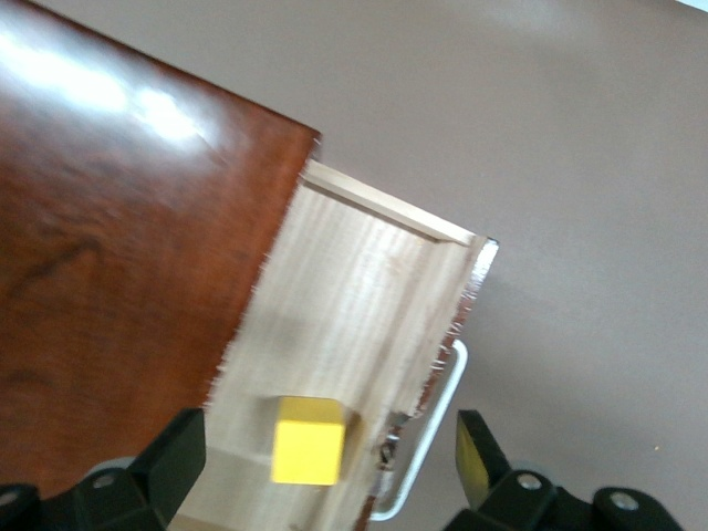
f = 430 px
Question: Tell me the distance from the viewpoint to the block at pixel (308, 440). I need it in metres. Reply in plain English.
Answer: From where the picture was taken, the block at pixel (308, 440) is about 0.317 m away.

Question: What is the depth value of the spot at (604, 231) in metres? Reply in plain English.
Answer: The scene depth at the spot at (604, 231) is 0.500 m.

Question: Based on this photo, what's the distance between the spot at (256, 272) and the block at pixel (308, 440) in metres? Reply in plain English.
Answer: The real-world distance between the spot at (256, 272) and the block at pixel (308, 440) is approximately 0.139 m.

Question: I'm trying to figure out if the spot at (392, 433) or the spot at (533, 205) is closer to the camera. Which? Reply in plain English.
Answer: Comparing the spot at (392, 433) with the spot at (533, 205), the nearer to the camera is the spot at (392, 433).

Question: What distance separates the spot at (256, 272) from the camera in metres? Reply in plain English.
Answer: The distance from the camera to the spot at (256, 272) is 0.262 m.

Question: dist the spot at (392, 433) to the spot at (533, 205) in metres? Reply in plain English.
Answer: The Euclidean distance from the spot at (392, 433) to the spot at (533, 205) measures 0.312 m.

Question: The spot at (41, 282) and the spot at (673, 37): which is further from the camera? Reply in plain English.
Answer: Measured from the camera, the farther of the spot at (41, 282) and the spot at (673, 37) is the spot at (673, 37).

